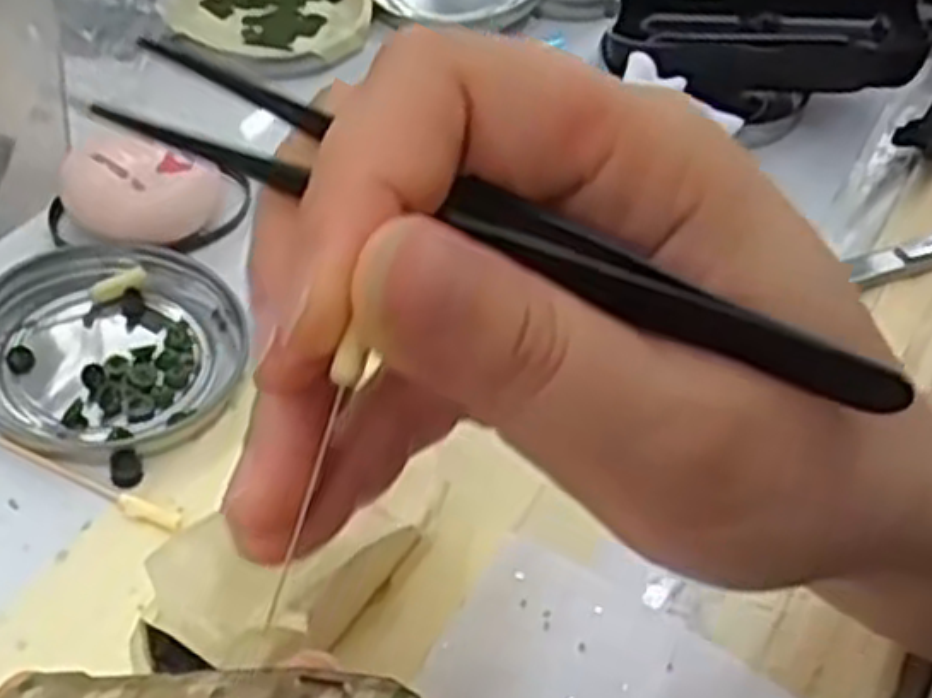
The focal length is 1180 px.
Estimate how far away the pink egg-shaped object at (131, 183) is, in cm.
36.6
